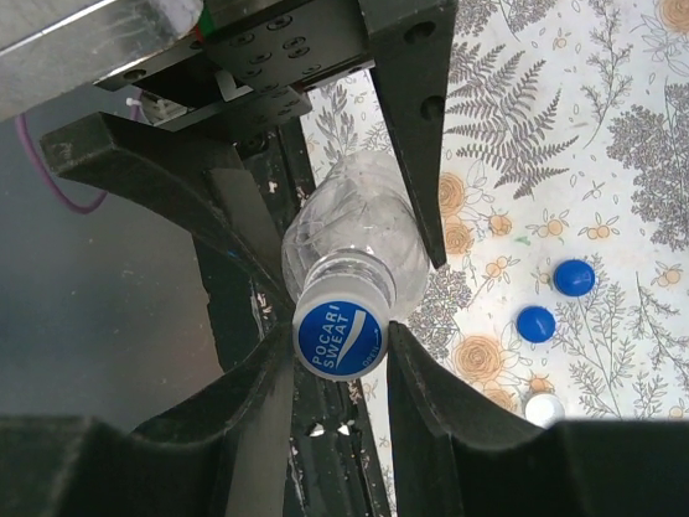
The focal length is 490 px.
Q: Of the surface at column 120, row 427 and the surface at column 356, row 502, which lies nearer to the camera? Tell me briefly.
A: Should be the surface at column 356, row 502.
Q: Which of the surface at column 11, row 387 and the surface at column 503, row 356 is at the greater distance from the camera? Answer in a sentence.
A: The farther one is the surface at column 11, row 387.
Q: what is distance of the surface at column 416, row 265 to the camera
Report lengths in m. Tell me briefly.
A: 0.186 meters or so.
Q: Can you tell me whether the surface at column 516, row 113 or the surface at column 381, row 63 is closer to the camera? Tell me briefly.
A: Going with the surface at column 381, row 63.
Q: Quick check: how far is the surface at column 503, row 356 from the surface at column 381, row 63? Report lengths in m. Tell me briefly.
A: Around 0.339 meters, point to point.
